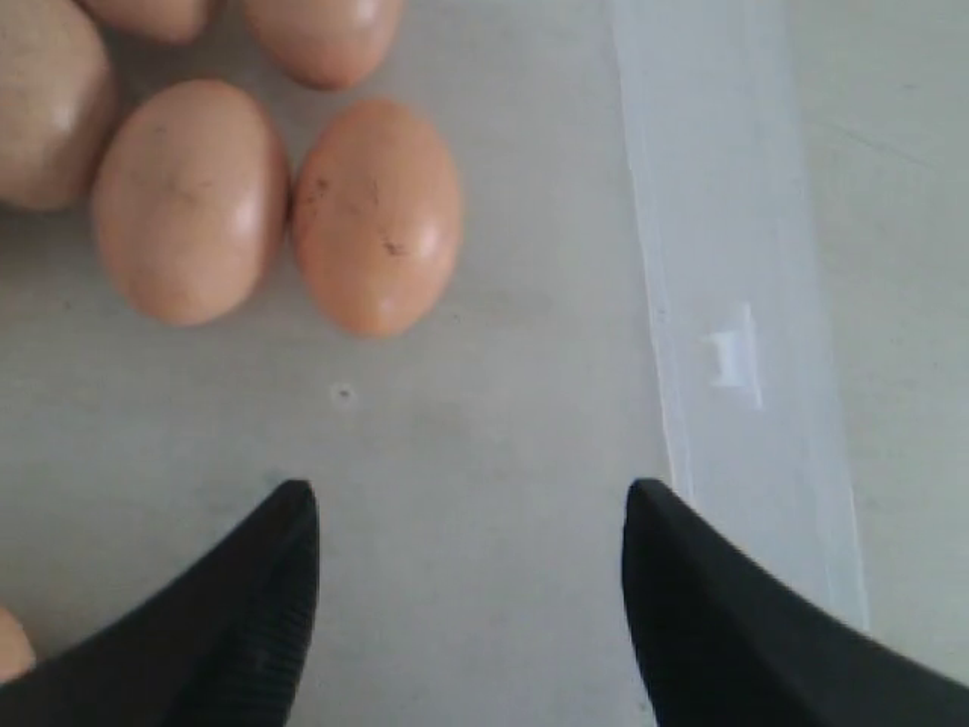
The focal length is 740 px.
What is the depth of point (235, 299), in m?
0.180
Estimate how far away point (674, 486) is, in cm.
23.8
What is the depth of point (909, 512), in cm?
25.5
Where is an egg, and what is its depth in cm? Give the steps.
Position in the image: (190, 196)
Endpoints: (133, 307), (249, 98)
Span in pixels = √((249 - 133)² + (307 - 98)²) = 239 px
Physical span ≈ 5.7 cm
Distance = focal length × physical span / span in pixels = 740 × 5.7 / 239 = 17.6 cm
